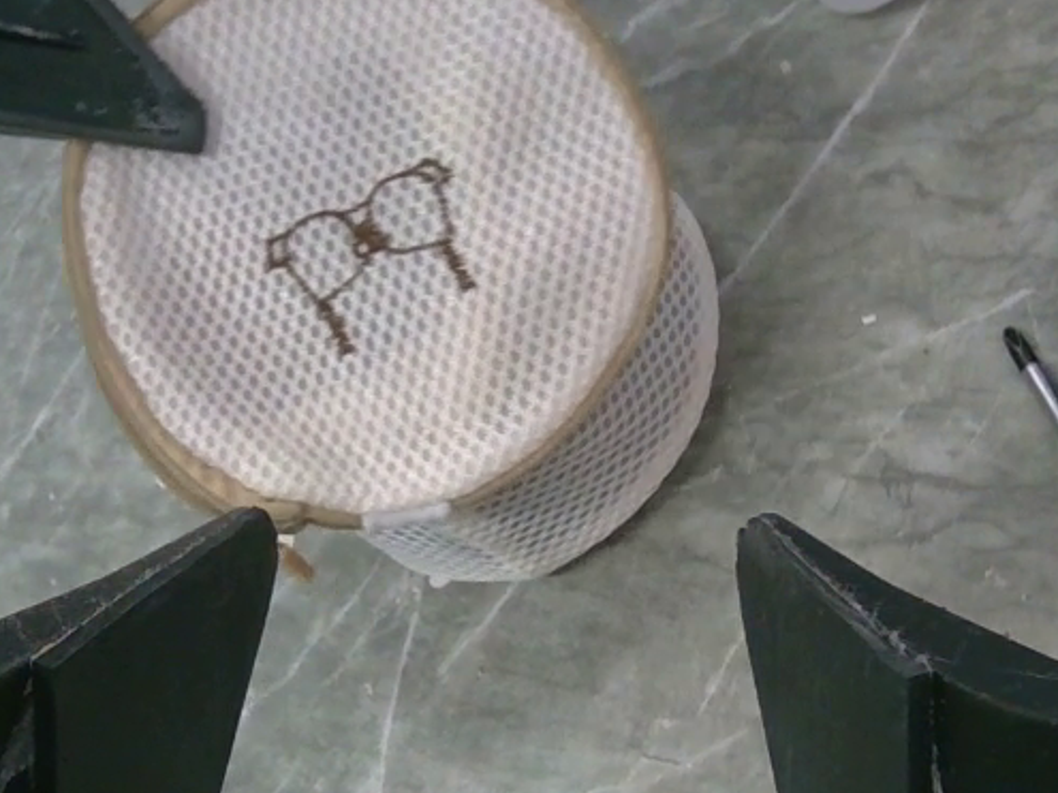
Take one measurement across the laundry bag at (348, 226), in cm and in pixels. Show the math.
True span ≈ 18.7 cm
Edge pixels: (83, 143), (715, 342)
Span in the image = sqrt((715 - 83)^2 + (342 - 143)^2) = 663 px
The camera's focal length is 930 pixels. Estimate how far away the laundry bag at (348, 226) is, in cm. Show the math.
Depth = focal length * true span / span in the image = 930 * 18.7 / 663 = 26.2 cm
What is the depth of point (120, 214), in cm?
24.6
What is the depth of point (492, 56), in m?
0.252
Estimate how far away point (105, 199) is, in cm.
24.5
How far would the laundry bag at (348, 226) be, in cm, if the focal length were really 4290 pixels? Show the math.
Depth = focal length * true span / span in the image = 4290 * 18.7 / 663 = 121.0 cm
